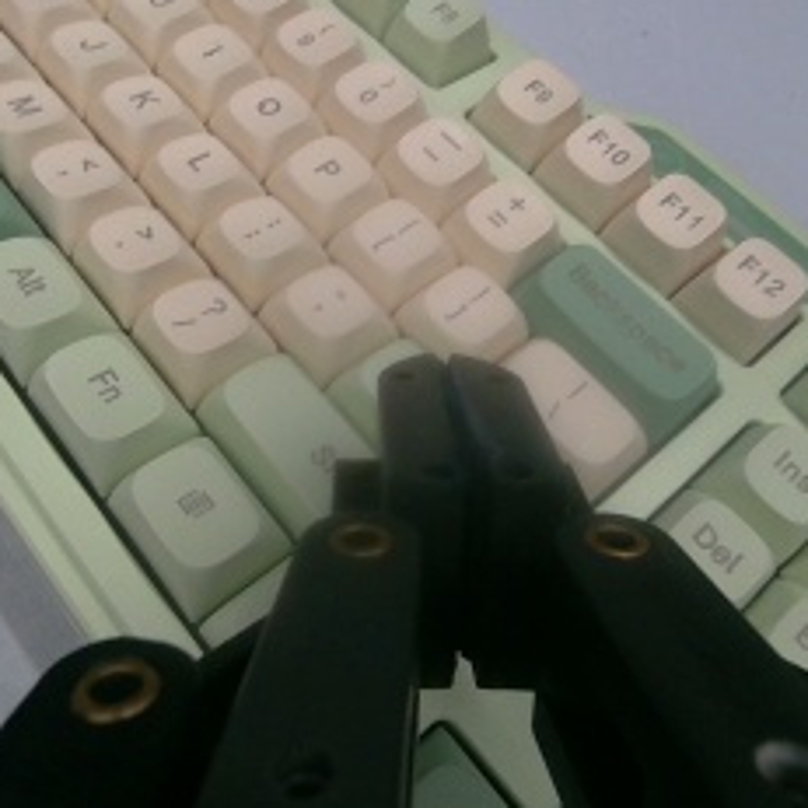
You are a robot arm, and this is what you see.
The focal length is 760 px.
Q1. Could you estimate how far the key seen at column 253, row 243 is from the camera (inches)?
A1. Approx. 5.1 inches

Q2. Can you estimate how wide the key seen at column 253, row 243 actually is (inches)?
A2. Approx. 0.6 inches

